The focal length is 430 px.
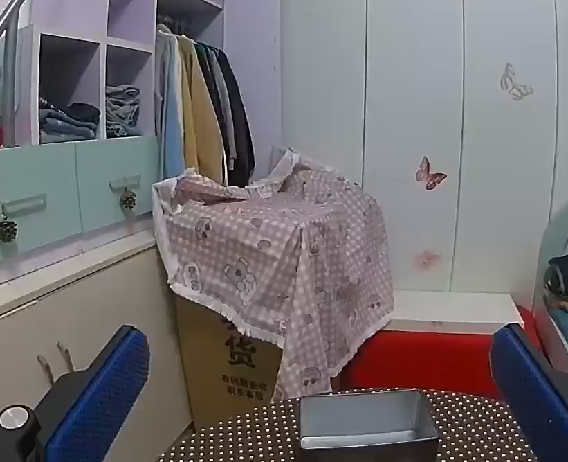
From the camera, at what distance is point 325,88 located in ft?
5.614

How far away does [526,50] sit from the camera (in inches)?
55.21

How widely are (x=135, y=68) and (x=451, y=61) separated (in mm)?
1200

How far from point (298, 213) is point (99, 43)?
2.477ft

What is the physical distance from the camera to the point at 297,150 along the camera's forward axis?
180.4 centimetres

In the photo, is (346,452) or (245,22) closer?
(346,452)

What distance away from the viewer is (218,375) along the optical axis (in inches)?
51.12

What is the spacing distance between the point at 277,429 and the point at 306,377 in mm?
561

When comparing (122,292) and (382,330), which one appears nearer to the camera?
(122,292)

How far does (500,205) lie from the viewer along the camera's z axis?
158.3 centimetres

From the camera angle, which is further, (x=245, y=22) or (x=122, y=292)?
(x=245, y=22)

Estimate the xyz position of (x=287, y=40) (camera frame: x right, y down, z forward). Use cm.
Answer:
(0.4, -81.5, 171.3)

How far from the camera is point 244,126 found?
1681 millimetres

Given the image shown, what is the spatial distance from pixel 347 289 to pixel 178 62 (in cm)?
92.4

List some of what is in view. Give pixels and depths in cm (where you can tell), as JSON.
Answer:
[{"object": "cloth-covered carton", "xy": [252, 272], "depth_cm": 111.6}, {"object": "open grey metal box", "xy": [367, 438]}]

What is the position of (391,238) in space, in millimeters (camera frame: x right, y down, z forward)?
(450, 34, 1764)

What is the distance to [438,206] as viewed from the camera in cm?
167.0

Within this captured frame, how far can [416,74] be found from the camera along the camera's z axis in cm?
158.2
